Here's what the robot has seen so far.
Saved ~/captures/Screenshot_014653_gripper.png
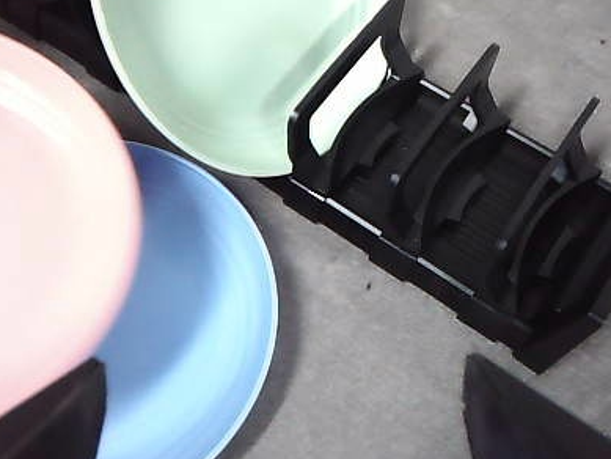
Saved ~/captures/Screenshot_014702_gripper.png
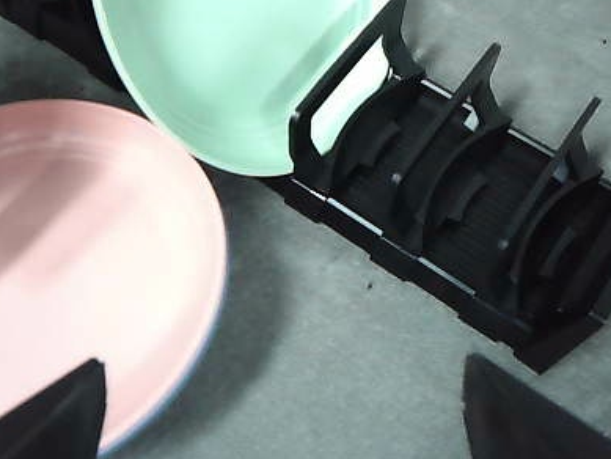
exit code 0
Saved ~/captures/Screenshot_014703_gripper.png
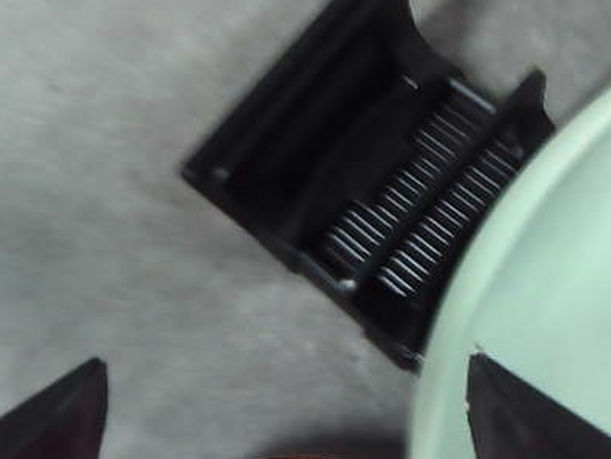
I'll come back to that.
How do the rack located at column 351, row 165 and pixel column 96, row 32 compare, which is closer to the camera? rack located at column 351, row 165
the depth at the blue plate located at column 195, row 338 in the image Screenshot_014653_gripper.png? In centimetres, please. 36.4
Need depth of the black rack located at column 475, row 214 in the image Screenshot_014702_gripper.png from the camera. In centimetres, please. 40.3
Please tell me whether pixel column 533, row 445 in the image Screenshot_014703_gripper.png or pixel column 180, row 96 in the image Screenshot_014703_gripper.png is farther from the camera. pixel column 180, row 96 in the image Screenshot_014703_gripper.png
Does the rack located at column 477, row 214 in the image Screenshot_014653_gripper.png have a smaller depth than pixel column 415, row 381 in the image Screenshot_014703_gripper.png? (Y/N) N
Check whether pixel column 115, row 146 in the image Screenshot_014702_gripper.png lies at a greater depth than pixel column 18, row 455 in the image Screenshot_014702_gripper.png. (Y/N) Y
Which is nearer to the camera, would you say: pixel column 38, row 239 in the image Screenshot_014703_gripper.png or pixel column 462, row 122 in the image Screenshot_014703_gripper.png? pixel column 462, row 122 in the image Screenshot_014703_gripper.png
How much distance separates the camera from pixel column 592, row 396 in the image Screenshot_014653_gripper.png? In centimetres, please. 37.0
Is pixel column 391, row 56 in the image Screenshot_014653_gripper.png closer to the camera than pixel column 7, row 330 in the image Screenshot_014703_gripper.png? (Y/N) N
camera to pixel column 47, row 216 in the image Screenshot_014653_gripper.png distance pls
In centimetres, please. 33.2
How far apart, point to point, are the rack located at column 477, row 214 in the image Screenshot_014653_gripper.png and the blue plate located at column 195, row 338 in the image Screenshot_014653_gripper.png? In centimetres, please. 17.1
